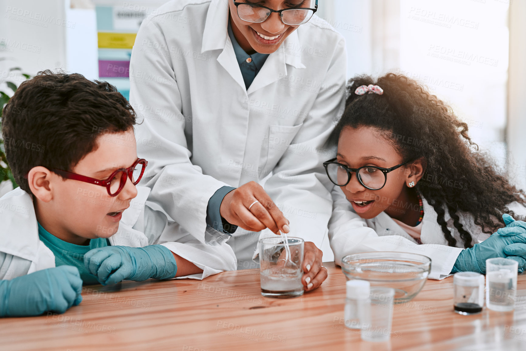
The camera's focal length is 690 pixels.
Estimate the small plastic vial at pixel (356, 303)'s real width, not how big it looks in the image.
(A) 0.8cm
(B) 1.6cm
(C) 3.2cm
C
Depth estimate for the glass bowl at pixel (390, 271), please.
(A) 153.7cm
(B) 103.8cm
B
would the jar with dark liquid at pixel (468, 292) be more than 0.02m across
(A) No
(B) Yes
B
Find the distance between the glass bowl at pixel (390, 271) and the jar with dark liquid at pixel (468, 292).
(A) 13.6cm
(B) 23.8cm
A
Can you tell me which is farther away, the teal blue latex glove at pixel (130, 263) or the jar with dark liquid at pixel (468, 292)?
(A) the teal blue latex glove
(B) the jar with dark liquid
A
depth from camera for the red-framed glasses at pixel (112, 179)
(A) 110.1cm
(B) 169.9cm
A
